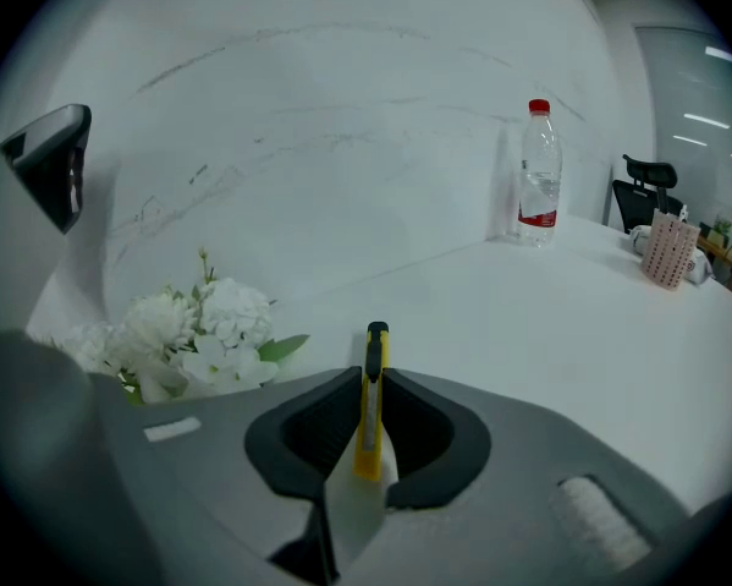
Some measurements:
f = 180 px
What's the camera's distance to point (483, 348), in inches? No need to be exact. 5 inches
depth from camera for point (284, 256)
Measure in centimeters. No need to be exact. 20 centimeters
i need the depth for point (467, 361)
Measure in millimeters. 128 millimeters
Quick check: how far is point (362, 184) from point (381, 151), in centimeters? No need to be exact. 4 centimeters
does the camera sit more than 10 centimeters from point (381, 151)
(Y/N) Y
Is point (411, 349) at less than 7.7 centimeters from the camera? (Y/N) N
